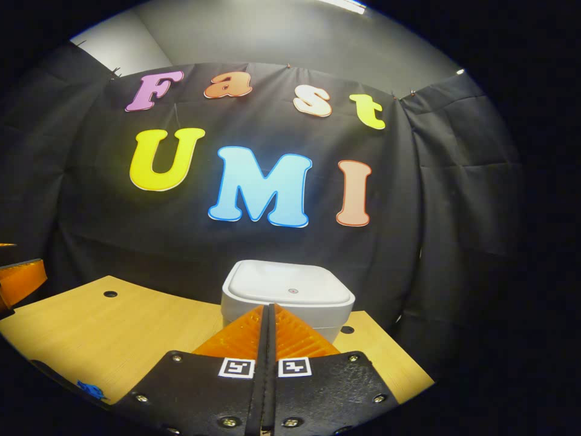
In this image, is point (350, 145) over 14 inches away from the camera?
yes
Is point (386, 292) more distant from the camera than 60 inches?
no
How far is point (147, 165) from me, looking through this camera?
22.5 inches
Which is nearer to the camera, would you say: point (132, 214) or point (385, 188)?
point (132, 214)
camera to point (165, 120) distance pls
23.1 inches
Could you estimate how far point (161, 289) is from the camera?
23.5 inches
